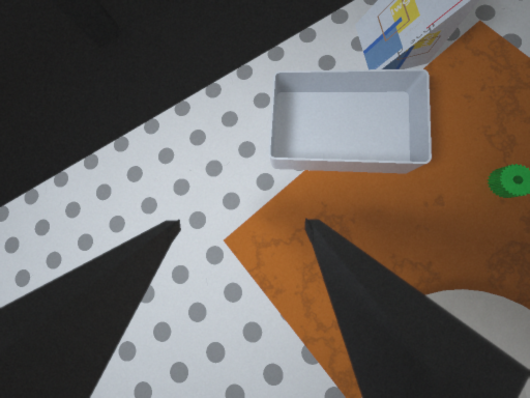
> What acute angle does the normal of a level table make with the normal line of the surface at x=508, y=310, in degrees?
22
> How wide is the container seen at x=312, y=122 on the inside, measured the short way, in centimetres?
7.9
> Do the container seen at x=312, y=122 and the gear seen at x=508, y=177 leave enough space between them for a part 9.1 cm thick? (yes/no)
no
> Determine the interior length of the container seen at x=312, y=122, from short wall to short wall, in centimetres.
12.8
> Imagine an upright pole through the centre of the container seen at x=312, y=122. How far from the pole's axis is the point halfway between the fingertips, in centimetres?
12.3
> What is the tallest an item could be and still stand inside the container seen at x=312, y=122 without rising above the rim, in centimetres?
3.0
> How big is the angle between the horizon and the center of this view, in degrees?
80
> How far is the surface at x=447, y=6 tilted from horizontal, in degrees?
54
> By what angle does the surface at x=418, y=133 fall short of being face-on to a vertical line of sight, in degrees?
90
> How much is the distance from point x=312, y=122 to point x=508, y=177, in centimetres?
17.2
